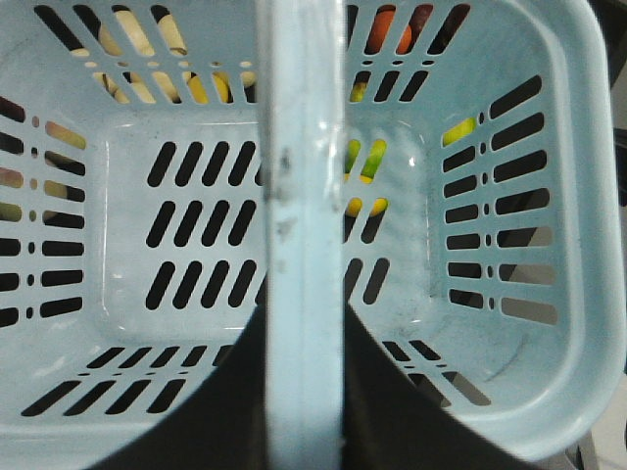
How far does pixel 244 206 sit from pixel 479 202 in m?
0.152

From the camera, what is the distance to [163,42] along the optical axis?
0.245 metres

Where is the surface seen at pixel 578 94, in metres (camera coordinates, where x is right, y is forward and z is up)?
(0.110, 0.194, 0.048)

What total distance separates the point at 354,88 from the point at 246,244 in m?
0.124

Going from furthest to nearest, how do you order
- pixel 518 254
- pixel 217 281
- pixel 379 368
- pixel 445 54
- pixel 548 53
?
pixel 217 281
pixel 445 54
pixel 518 254
pixel 548 53
pixel 379 368

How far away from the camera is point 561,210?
19.8cm

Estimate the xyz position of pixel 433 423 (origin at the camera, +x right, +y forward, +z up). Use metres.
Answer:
(0.019, 0.071, -0.030)

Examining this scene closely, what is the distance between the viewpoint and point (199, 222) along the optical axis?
331mm

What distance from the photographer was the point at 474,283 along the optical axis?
27.4 cm

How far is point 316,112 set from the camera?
3.42 inches

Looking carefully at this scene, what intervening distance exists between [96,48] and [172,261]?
14.2cm

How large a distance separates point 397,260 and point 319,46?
0.255m

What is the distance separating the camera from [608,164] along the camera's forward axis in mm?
187

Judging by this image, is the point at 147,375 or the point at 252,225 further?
the point at 252,225

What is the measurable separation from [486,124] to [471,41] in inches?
1.91

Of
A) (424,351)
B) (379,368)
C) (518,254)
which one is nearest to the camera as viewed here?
(379,368)

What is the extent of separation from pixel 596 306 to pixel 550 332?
0.025 metres

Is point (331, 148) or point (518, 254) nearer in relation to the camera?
point (331, 148)

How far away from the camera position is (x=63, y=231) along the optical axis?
294 mm

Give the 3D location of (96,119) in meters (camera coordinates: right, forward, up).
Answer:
(-0.130, 0.310, 0.060)

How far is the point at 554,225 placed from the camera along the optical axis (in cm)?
20.2

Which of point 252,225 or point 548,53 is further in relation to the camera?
point 252,225

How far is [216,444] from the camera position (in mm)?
66
